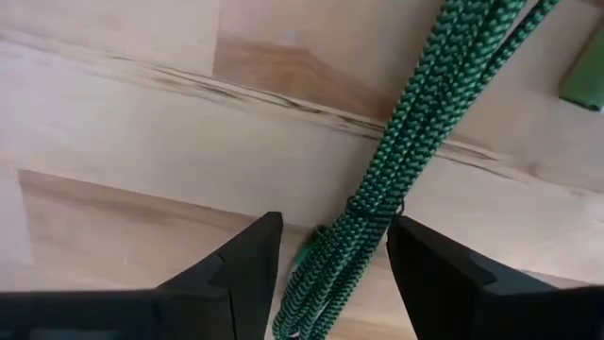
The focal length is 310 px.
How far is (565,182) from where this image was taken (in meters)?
0.101

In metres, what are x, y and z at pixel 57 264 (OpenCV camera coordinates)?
(-0.089, 0.033, 0.108)

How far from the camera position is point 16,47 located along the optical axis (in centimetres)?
7.5

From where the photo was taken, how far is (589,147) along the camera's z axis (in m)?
0.095

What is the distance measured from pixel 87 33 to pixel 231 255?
6.5 cm

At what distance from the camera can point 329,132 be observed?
0.292ft

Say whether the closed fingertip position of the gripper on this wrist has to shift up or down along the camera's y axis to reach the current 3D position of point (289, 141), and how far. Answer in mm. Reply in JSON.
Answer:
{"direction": "up", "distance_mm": 28}

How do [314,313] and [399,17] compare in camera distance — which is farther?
[314,313]

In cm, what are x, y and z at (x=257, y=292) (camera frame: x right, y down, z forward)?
(-1.2, 3.0, 7.5)

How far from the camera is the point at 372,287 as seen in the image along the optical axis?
11.9 centimetres

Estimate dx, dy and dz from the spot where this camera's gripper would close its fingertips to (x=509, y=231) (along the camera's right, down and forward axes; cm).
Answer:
(6.3, 0.3, 0.1)

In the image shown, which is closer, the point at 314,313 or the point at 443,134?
the point at 443,134

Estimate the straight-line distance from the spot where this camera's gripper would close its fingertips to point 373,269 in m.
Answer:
0.024

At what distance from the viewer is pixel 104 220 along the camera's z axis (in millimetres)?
100

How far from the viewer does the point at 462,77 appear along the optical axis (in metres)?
0.074

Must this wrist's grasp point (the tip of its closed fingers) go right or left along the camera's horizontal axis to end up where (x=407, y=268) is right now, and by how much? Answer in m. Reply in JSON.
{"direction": "right", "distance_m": 0.018}

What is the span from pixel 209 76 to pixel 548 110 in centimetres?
9.7

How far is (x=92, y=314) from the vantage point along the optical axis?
3.5cm

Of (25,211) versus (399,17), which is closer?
(399,17)

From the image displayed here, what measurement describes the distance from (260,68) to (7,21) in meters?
0.061

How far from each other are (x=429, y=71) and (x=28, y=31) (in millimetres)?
99

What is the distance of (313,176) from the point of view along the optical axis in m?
0.096

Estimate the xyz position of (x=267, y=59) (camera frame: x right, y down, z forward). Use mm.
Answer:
(-10, -29, 79)

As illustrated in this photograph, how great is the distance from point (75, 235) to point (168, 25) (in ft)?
0.254

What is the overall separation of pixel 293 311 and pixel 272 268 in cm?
2.7
